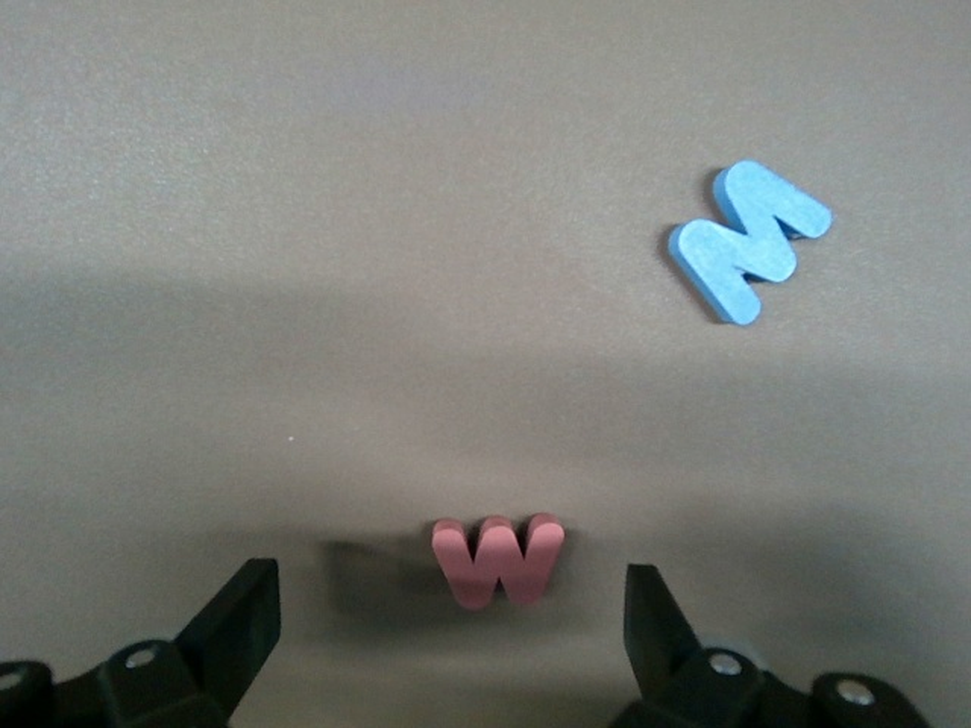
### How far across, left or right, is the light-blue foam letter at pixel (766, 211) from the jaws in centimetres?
The horizontal offset in the image from the tool tip to the light-blue foam letter at pixel (766, 211) is 8.3cm right.

